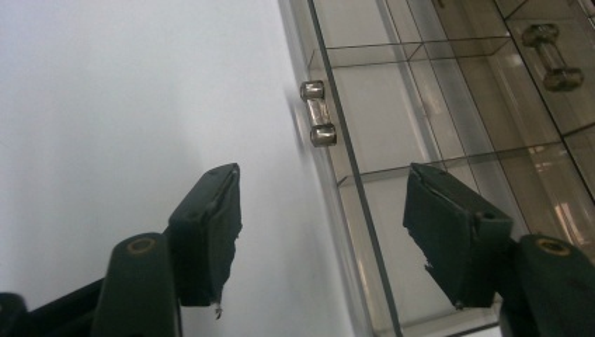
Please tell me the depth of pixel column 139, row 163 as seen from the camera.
0.149 m
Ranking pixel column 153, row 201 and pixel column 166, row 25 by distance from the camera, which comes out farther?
pixel column 166, row 25
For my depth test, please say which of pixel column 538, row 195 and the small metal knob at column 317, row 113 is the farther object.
pixel column 538, row 195
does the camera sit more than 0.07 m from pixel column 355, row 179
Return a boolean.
true
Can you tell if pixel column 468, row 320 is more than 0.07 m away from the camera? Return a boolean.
true
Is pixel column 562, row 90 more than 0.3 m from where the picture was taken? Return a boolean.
false
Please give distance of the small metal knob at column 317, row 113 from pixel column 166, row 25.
0.101 m
